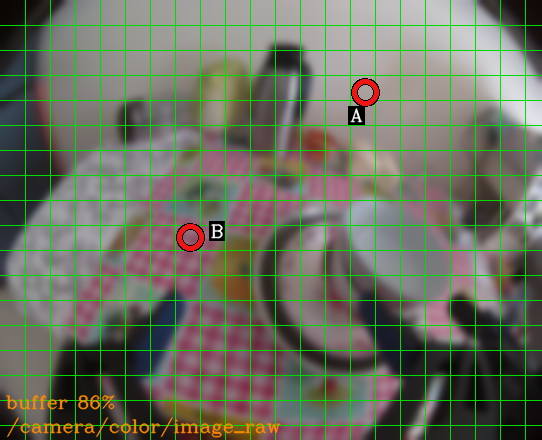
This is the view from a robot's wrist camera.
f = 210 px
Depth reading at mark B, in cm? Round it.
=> 30
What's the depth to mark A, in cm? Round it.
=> 47
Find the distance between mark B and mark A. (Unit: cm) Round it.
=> 61
